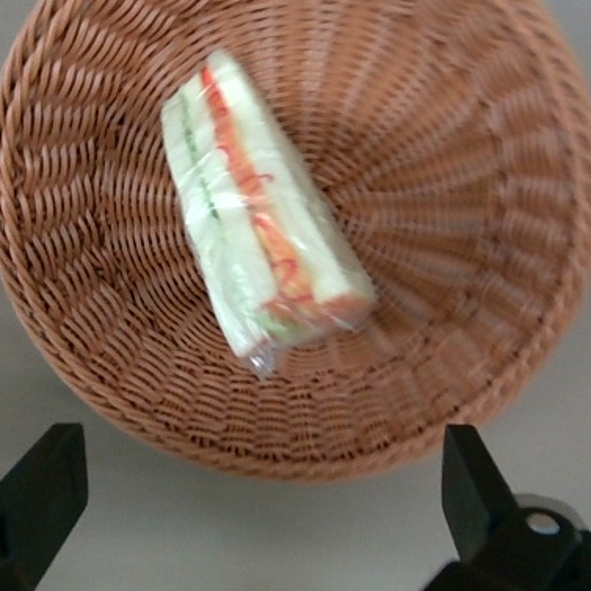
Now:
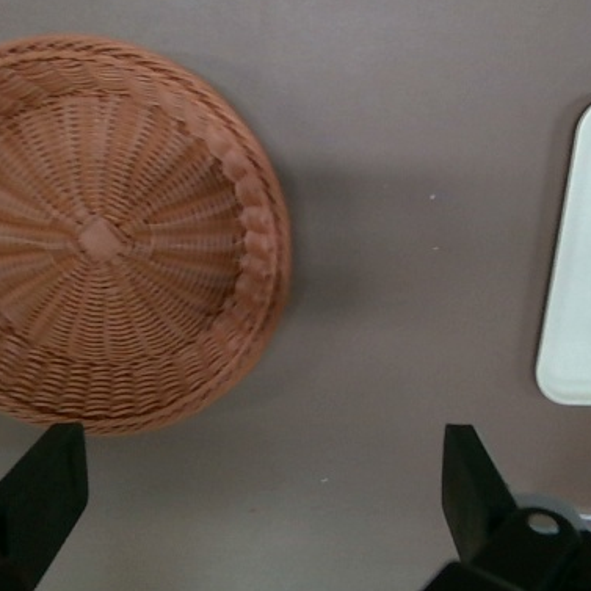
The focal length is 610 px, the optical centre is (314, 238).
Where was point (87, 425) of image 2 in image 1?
[256, 467]
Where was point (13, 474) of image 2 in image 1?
on the gripper
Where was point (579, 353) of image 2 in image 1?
out of view
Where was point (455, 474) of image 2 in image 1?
on the gripper
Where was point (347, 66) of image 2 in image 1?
out of view
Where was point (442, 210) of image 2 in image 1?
out of view
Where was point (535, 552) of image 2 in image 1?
on the gripper
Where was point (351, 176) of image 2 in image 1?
out of view
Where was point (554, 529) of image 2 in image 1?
on the gripper
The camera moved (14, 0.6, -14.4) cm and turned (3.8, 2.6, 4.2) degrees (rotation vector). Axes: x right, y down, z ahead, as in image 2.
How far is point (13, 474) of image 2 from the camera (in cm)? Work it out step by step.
Same point in image 1: it moves with the camera, so can't triangulate
Depth ≈ 12.2 cm
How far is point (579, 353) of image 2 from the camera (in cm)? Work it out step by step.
Same point in image 1: out of view, so can't triangulate
Depth ≈ 52.4 cm
